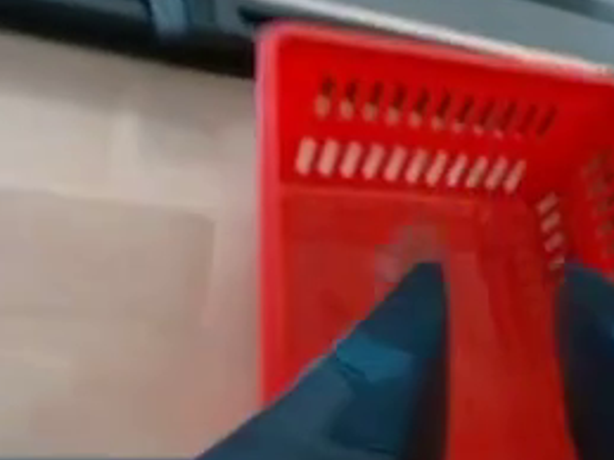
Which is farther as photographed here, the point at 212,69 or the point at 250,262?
the point at 212,69

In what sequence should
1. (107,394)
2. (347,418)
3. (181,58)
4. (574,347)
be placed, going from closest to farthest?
(347,418) < (574,347) < (107,394) < (181,58)

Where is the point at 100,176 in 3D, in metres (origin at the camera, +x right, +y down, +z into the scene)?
(-0.058, -0.016, 0.237)

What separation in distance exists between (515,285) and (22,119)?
0.156 metres

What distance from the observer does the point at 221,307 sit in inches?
8.86

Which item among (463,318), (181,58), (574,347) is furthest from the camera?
(181,58)

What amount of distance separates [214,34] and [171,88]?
0.026m

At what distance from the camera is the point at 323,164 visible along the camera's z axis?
9.21 inches

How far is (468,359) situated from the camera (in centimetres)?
22.6

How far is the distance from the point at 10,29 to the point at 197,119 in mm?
62

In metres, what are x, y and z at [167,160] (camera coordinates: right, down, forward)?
(-0.041, -0.022, 0.244)

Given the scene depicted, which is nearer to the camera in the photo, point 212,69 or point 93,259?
point 93,259

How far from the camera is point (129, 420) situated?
0.206 m

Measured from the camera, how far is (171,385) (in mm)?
212

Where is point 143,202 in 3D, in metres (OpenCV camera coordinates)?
(-0.046, -0.008, 0.235)

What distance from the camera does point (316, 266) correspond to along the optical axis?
0.759ft

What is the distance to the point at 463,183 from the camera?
24.7 centimetres

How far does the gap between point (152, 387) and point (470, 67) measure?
4.72 inches

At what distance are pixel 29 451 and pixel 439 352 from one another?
5.82 inches

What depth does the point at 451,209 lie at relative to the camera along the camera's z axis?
24.9cm

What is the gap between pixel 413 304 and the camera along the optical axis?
0.089 metres

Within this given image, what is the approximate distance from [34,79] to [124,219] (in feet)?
0.177

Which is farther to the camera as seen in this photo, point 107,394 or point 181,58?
point 181,58
